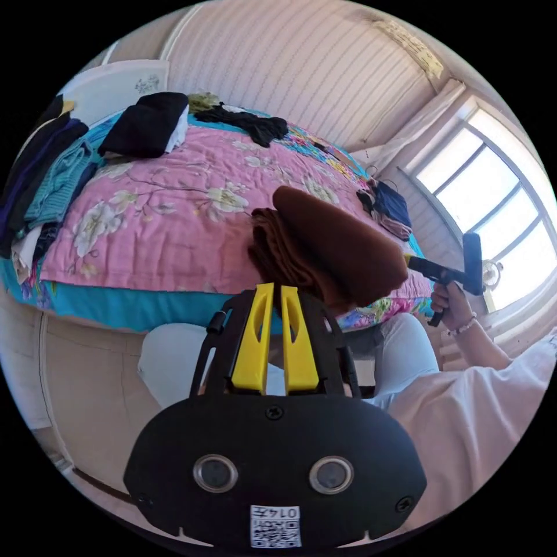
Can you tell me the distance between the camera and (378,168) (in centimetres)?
151.8

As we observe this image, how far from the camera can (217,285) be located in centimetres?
24.5

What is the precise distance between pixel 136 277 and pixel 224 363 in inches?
9.28

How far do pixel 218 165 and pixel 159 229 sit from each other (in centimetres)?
27.6

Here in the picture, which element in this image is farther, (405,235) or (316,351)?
(405,235)

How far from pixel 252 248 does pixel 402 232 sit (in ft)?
2.705

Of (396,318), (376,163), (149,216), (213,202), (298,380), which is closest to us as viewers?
(298,380)

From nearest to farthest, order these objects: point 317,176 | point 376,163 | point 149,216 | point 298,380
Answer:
point 298,380, point 149,216, point 317,176, point 376,163

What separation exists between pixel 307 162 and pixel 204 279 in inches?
29.96

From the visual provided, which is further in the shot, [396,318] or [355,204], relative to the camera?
[355,204]

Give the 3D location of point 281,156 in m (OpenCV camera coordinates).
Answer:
(0.008, -0.541, 0.567)

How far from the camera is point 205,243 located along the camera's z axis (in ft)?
0.827

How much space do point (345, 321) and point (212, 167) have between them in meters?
0.537

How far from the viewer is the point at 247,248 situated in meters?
0.284

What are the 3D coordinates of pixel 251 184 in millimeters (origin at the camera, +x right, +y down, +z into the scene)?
(-75, -266, 382)

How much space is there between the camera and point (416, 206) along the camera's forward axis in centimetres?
128.0

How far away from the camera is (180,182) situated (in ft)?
0.903

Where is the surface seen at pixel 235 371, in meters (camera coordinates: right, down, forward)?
(-0.019, 0.038, 0.063)

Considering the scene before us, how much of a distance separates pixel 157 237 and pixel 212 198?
0.470 feet

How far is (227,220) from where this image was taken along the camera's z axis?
290 mm

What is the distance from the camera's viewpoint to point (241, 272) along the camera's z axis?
0.267 meters

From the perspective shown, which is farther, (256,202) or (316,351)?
(256,202)

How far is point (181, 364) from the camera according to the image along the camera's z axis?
7.54 inches
